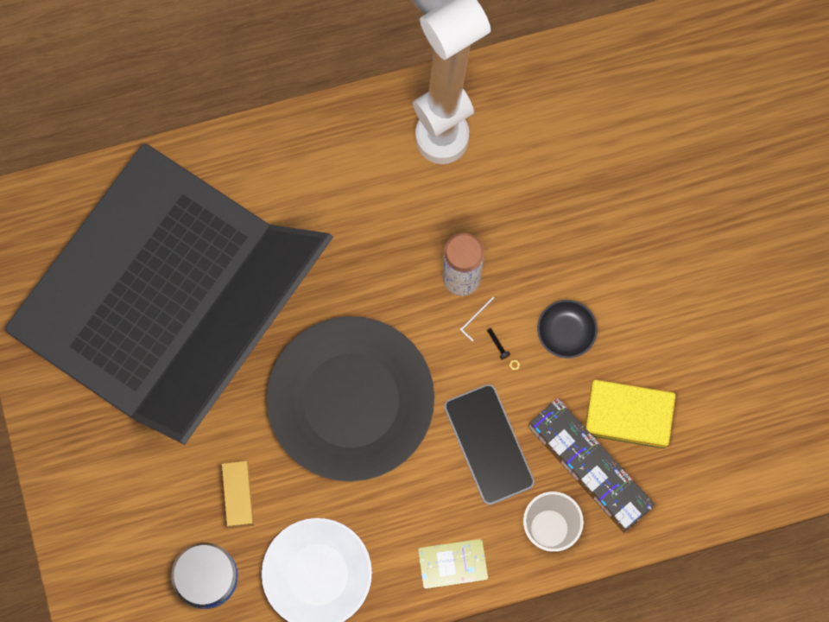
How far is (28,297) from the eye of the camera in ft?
8.07

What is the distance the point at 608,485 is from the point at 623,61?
61.6cm

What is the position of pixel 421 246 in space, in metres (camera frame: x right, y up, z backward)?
(0.010, 0.089, -2.487)

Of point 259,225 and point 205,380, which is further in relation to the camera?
point 259,225

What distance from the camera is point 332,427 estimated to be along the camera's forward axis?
2423 millimetres

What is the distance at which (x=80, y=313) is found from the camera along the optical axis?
2454 millimetres

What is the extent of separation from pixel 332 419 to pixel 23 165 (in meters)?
1.34

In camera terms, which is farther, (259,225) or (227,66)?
(227,66)

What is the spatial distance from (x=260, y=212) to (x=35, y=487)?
486mm

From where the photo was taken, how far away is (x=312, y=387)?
2436 millimetres

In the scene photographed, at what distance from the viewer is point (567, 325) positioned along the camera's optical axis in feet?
8.06

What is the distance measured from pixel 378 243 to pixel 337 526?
400mm

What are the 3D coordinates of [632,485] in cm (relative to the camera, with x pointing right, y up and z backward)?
(28.8, -23.1, -236.7)

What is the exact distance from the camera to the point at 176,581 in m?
2.34

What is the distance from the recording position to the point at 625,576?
130.37 inches

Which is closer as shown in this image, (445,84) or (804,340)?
(445,84)

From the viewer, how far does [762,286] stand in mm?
2472
